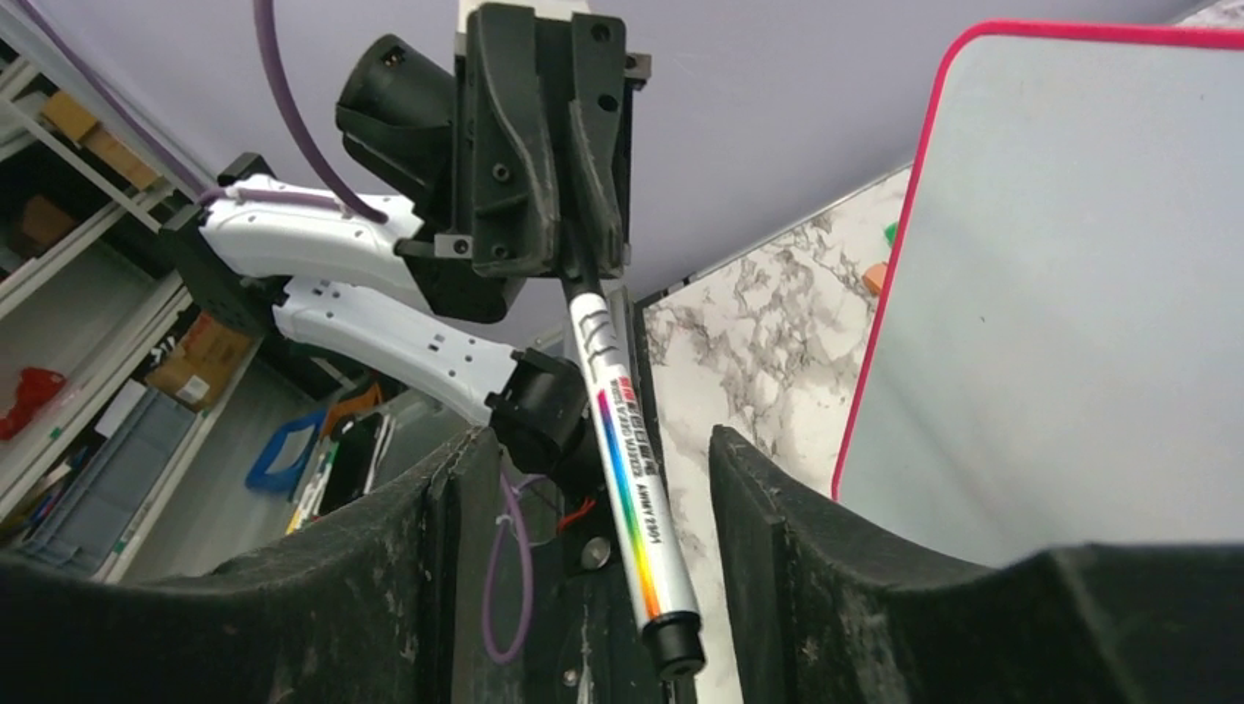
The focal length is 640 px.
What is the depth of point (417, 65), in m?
0.311
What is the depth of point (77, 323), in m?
2.263
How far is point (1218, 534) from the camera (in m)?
0.208
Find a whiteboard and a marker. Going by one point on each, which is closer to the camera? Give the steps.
Whiteboard: pixel (1048, 424), depth ≈ 26.7 cm
Marker: pixel (659, 580), depth ≈ 10.7 cm
Depths: 10.7 < 26.7
Answer: marker
